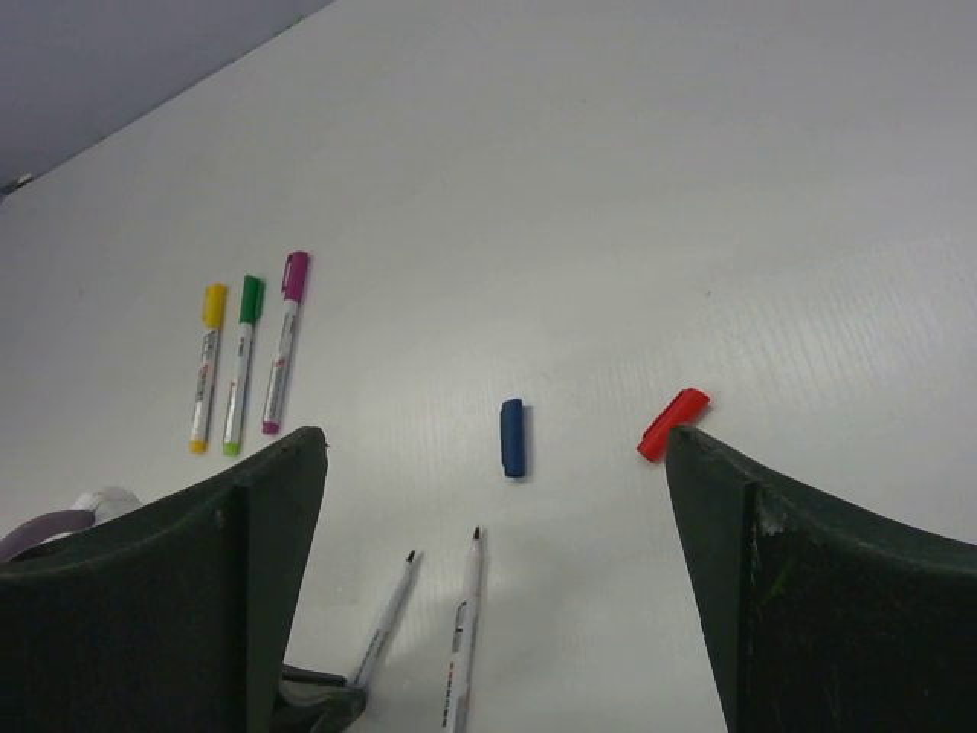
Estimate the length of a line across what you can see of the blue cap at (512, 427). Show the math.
True size ≈ 4.2 cm
Edges: (511, 399), (514, 477)
Size in pixels = sqrt((514 - 511)^2 + (477 - 399)^2) = 78 px
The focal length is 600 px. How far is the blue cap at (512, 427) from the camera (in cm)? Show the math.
Distance from the camera = focal length * true size / size in pixels = 600 * 4.2 / 78 = 32.3 cm
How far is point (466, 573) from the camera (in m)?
0.315
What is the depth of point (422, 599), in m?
0.325
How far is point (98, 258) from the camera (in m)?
0.607
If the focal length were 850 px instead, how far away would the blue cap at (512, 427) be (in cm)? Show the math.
Distance from the camera = focal length * true size / size in pixels = 850 * 4.2 / 78 = 45.8 cm
